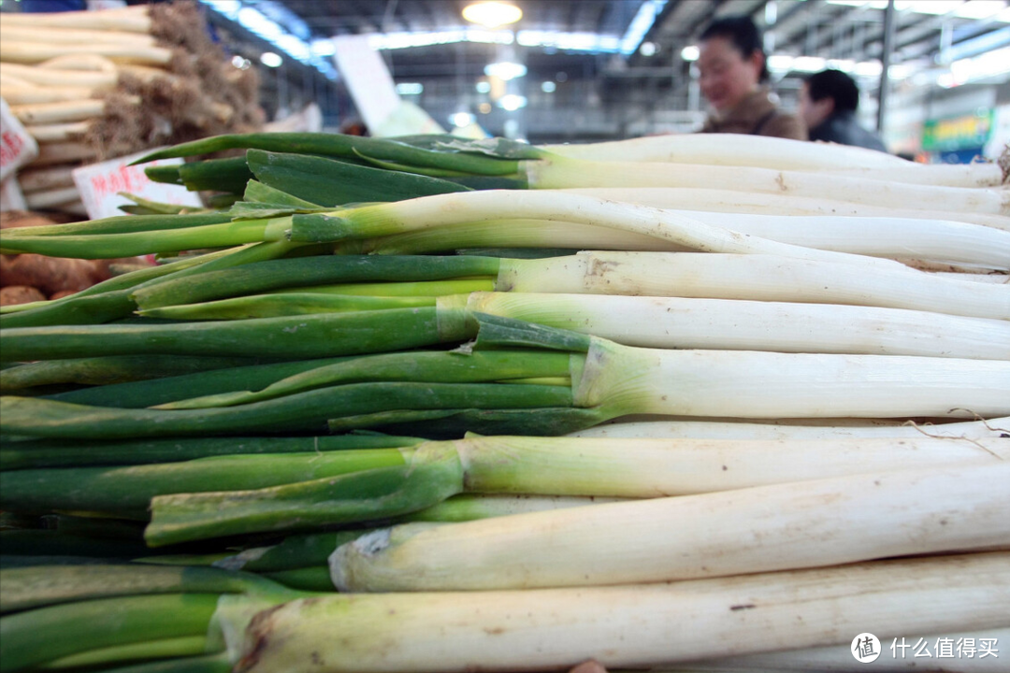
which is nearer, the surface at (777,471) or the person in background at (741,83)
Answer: The surface at (777,471).
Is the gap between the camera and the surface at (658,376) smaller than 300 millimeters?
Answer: Nope.
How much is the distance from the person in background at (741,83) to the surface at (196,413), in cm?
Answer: About 180.8 centimeters.
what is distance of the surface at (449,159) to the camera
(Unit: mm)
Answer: About 832 millimeters.
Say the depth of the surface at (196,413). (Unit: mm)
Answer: About 617 millimeters.
